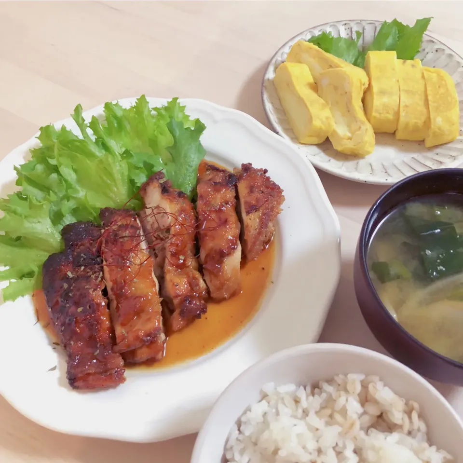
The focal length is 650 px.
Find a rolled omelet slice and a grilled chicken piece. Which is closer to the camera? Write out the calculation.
Rolled omelet slice: at (346, 112), depth ≈ 45.7 cm
Grilled chicken piece: at (83, 308), depth ≈ 37.9 cm
Comparison: 37.9 < 45.7
Closer to the camera: grilled chicken piece
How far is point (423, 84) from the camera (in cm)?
46.3
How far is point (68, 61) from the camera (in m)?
0.521
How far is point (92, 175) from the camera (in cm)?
42.4
